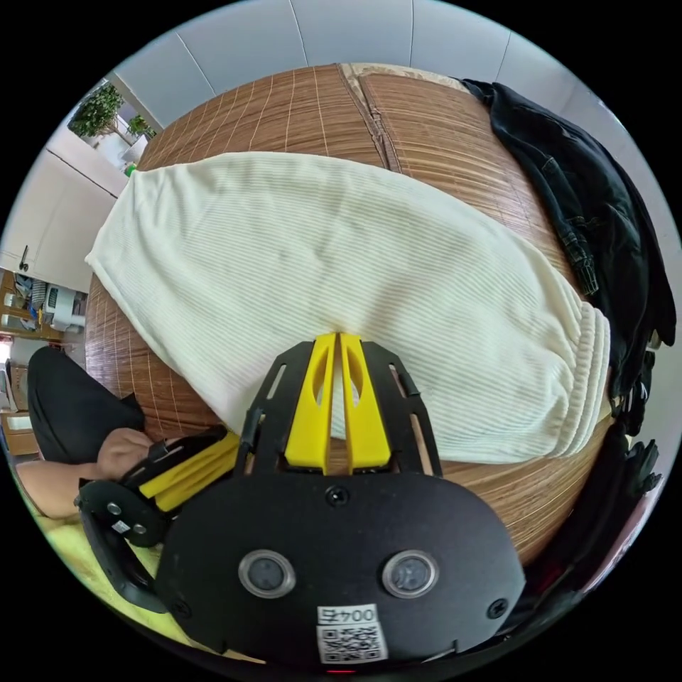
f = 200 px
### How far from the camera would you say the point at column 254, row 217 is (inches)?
Around 6.8 in

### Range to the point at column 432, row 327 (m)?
Around 0.148 m

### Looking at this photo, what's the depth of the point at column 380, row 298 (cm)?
Around 16.0 cm

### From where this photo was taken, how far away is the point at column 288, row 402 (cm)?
Around 7.8 cm

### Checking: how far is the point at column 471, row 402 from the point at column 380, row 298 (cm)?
Around 11.6 cm

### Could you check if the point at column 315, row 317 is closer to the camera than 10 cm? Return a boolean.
False

